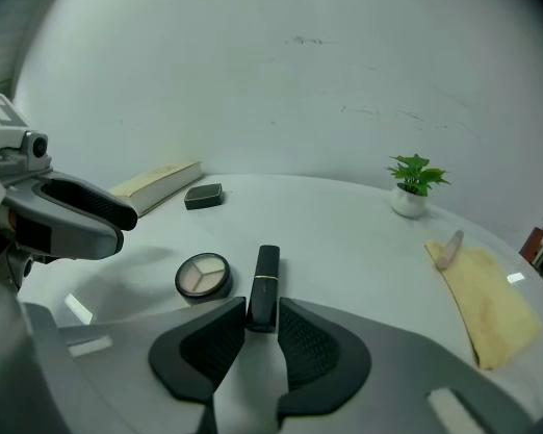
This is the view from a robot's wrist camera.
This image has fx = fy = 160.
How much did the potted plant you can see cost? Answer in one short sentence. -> I can't tell the plant's price from this photo.
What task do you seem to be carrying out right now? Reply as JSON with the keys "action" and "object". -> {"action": "grasping or placing", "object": "black tube with a gold band, like a lipstick"}
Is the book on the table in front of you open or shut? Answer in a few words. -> It's shut.
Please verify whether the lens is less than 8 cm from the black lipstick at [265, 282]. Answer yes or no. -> No
